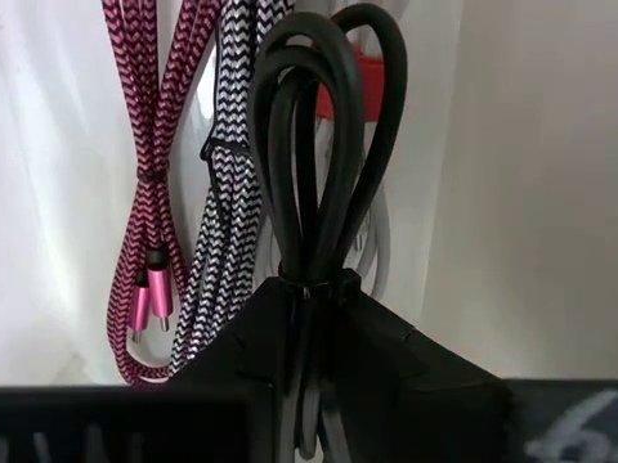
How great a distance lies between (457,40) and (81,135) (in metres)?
0.110

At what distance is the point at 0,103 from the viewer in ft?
0.355

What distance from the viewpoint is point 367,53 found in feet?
0.353

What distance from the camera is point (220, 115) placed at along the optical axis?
0.115 metres

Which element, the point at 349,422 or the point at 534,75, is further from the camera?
the point at 534,75

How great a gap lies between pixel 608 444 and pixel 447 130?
100 millimetres

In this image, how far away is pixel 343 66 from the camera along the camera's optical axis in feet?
0.252

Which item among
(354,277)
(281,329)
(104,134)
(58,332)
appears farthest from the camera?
(58,332)

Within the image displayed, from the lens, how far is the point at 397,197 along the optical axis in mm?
133

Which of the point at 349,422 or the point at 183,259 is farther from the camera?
the point at 183,259

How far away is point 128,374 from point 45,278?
4.6 cm

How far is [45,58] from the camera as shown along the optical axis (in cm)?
10.8

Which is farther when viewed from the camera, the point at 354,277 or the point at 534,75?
the point at 534,75

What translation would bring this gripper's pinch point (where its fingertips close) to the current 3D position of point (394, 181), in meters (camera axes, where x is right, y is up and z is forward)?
(0.025, 0.033, 0.021)

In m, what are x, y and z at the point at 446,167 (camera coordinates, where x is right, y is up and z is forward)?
(0.042, 0.020, 0.132)

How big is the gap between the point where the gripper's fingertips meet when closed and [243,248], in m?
0.031

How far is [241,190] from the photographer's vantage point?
12.1 centimetres

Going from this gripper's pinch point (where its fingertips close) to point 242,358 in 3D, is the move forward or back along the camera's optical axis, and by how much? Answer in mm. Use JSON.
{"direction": "back", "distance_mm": 46}

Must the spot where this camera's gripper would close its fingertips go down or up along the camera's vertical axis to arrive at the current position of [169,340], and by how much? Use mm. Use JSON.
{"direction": "down", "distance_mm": 22}

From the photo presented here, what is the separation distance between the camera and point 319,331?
92 millimetres

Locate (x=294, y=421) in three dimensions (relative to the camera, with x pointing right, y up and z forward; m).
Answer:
(-0.003, -0.042, 0.091)

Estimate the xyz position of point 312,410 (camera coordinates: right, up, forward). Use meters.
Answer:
(0.001, -0.041, 0.095)

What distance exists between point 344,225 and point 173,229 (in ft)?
0.205

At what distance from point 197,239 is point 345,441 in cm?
7.4

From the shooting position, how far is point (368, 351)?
0.235 feet

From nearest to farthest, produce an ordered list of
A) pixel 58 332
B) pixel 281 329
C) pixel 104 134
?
1. pixel 281 329
2. pixel 104 134
3. pixel 58 332

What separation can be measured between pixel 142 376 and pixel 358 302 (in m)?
0.105
